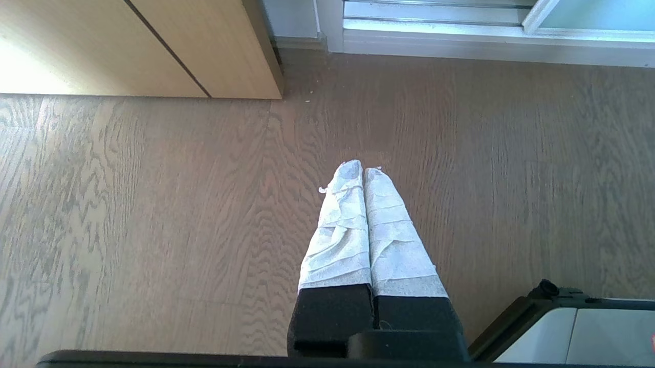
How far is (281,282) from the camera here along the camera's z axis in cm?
63.0

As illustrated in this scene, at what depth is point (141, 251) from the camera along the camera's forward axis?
2.145ft

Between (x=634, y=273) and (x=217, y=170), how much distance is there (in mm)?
813

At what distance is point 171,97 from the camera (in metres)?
0.719

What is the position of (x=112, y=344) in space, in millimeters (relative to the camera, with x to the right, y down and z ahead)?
(-397, 286, 618)

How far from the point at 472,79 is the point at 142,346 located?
0.834 meters

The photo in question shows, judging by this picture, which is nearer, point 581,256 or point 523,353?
point 523,353

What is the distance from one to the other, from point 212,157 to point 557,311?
61.9 cm

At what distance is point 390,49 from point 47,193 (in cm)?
77.0

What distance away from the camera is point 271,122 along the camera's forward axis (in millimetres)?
701

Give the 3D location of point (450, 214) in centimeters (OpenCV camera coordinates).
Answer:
(23.8, 4.8, 64.7)

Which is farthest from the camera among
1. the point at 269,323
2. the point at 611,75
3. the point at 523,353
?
the point at 611,75

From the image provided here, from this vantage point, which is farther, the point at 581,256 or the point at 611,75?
the point at 611,75

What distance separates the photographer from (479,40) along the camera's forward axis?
2.176 feet

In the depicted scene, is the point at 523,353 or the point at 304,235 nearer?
the point at 523,353

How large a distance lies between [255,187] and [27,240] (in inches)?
18.29

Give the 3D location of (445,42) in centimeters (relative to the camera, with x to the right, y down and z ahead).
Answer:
(24.1, -29.9, 67.7)

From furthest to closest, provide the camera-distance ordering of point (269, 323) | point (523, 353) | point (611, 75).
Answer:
point (611, 75)
point (269, 323)
point (523, 353)

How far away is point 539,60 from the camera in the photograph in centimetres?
70.0

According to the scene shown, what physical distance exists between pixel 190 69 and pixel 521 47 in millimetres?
645

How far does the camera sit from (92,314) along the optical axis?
0.631m

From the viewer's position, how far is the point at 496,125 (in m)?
0.682

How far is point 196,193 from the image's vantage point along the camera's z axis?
2.209 ft
